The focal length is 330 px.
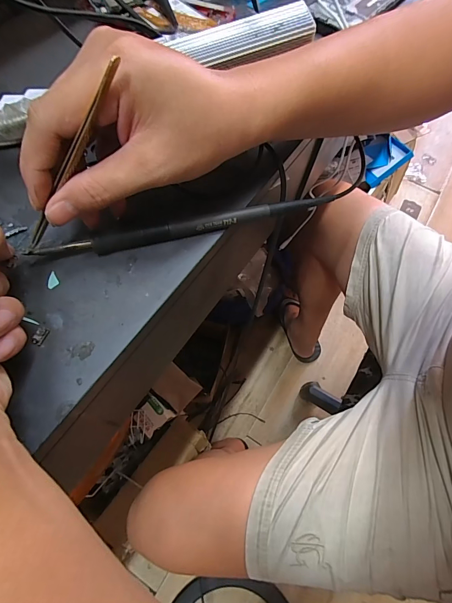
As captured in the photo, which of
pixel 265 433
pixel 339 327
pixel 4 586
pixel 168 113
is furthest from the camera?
pixel 339 327

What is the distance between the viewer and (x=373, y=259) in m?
0.531

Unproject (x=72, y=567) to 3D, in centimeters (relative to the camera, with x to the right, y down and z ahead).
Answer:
(-6.1, 10.7, 13.3)

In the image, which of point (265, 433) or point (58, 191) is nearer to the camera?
point (58, 191)

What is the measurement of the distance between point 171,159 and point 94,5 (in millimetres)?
303

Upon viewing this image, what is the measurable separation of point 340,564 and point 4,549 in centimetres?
34.8

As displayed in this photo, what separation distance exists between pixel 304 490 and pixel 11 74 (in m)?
0.519

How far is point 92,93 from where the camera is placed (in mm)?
165

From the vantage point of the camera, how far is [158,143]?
7.24 inches

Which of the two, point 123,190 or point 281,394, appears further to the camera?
point 281,394

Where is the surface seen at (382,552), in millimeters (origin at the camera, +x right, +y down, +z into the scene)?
(159, 254, 335)

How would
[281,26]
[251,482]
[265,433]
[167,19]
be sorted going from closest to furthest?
[281,26] < [167,19] < [251,482] < [265,433]

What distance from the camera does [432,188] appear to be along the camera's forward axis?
4.405ft

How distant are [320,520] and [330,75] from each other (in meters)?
0.410

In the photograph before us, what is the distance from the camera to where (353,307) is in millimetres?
557

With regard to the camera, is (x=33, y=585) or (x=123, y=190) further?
(x=123, y=190)

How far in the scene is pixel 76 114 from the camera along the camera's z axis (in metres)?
0.168

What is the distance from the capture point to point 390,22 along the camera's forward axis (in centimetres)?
24.8

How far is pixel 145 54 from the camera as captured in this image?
16.6 cm

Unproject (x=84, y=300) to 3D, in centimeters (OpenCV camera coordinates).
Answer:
(-9.7, -0.1, 22.8)

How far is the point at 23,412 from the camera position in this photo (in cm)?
19.6

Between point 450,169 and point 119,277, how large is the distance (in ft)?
5.111

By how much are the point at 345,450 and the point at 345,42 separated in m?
0.399
